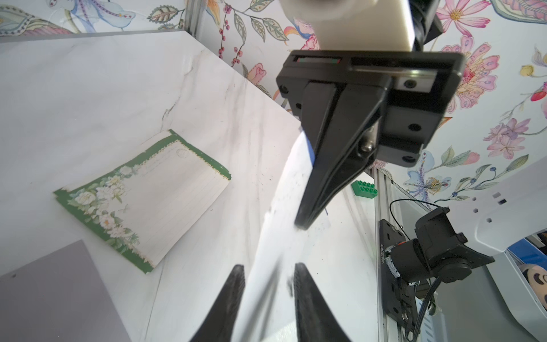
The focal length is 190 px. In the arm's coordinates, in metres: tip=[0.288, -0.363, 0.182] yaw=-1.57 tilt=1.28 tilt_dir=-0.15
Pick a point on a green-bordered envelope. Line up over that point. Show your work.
Green-bordered envelope: pixel (143, 203)
Spot straight below the gripper: (200, 323)
Offset right in the image: about -0.100 m
Offset up in the image: about 0.109 m
Image right, in the arm's axes = (cos(yaw), sin(yaw)) = (cos(-1.57), sin(-1.57)) = (0.001, -1.000)
Image up, in the arm's axes = (-sin(yaw), cos(yaw)) = (1.000, 0.001)
Move = offset right * image right + offset up * image up = -0.100 * (0.001, -1.000) + 0.109 * (1.000, 0.001) = (0.109, 0.100) m
Target = tip + move = (0.288, -0.363) + (0.109, 0.100) = (0.397, -0.263) m
Length of the move = sqrt(0.109^2 + 0.100^2) = 0.148 m
Already lined up (within 0.02 m)? 0.148 >= 0.02, so no
